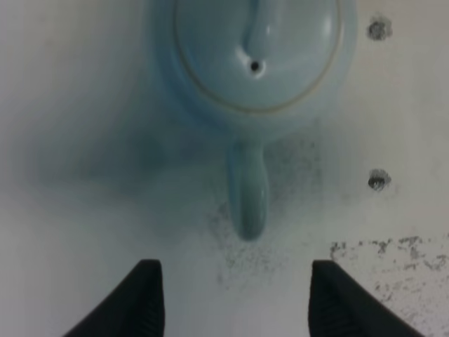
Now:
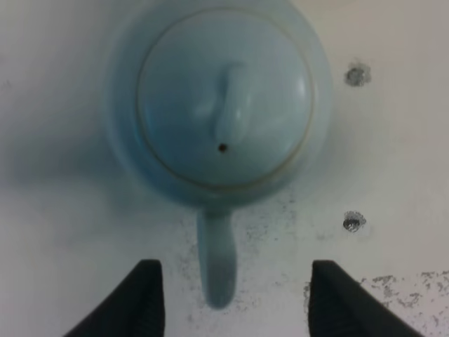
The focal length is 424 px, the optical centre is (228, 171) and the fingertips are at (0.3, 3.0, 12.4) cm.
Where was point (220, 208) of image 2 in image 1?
[250, 136]
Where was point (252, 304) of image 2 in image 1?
[280, 264]
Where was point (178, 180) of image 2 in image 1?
[211, 104]
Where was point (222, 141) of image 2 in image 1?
[254, 59]
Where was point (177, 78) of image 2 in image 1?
out of view
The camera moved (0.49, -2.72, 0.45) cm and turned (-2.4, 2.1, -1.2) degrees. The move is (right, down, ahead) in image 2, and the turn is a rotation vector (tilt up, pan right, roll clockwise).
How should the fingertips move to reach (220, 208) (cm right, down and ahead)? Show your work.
In image 1: (250, 136)
Lens distortion: small
With the camera's turn undone = (250, 136) rotated by (2.4, -2.1, 1.2) degrees = (235, 118)
Disparity in y = 118 - 208 = -90 px
Pixels from centre = 118 - 171 = -53 px
Depth = (focal length * move down - pixels from centre * move ahead) / disparity = (424 * (-2.72) - (-53) * 0.45) / (-90) = (-1153.28 - (-23.85)) / (-90) = -1129.43 / (-90) = 12.5 cm
Right of the camera = (x - centre x) * depth / focal length = (220 - 228) * 12.5 / 424 = -0.2 cm
Down from the camera = (y - centre y) * depth / focal length = (208 - 171) * 12.5 / 424 = 1.1 cm
From the fingertips = (right, down, depth) - fingertips = (-0.2, 1.1, 12.5) - (0.3, 3.0, 12.4) = (-0.5, -1.9, 0.1) cm
Between the fingers? maybe
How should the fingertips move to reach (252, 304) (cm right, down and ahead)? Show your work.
In image 1: (280, 264)
Lens distortion: small
With the camera's turn undone = (280, 264) rotated by (2.4, -2.1, 1.2) degrees = (262, 246)
Disparity in y = 246 - 304 = -58 px
Pixels from centre = 246 - 171 = 75 px
Depth = (focal length * move down - pixels from centre * move ahead) / disparity = (424 * (-2.72) - 75 * 0.45) / (-58) = (-1153.28 - 33.75) / (-58) = -1187.03 / (-58) = 20.5 cm
Right of the camera = (x - centre x) * depth / focal length = (252 - 228) * 20.5 / 424 = 1.2 cm
Down from the camera = (y - centre y) * depth / focal length = (304 - 171) * 20.5 / 424 = 6.4 cm
From the fingertips = (right, down, depth) - fingertips = (1.2, 6.4, 20.5) - (0.3, 3.0, 12.4) = (0.9, 3.4, 8.1) cm
Between the fingers? no
